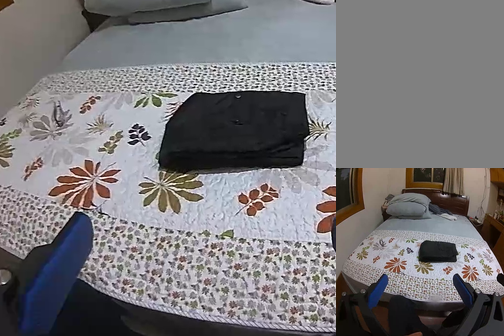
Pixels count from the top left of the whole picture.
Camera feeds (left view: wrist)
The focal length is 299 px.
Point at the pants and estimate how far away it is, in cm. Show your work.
Pixel: (236, 131)
Opposite edges: (163, 134), (309, 128)
Apparent size = √((309 - 163)² + (134 - 128)²) = 146 px
Physical size ≈ 32.6 cm
Distance = focal length · physical size / apparent size = 299 · 32.6 / 146 = 66.8 cm
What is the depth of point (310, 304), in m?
0.40
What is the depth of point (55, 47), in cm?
187.6
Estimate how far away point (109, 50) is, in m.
1.27
